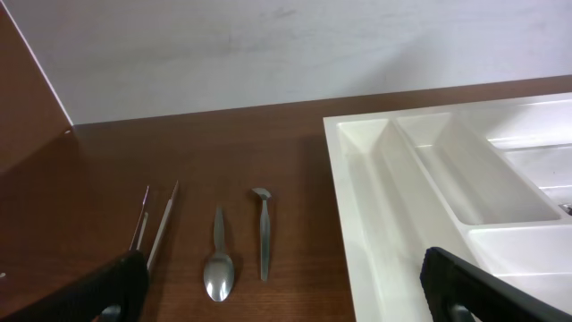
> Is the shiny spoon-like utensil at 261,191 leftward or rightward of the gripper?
left
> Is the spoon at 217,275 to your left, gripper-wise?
yes
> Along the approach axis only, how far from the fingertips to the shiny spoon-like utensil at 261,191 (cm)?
24.8 centimeters
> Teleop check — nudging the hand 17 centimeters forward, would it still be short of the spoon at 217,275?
no
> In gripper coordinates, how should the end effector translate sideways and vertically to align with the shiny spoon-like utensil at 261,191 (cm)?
left by 3.3 centimeters, down by 12.7 centimeters
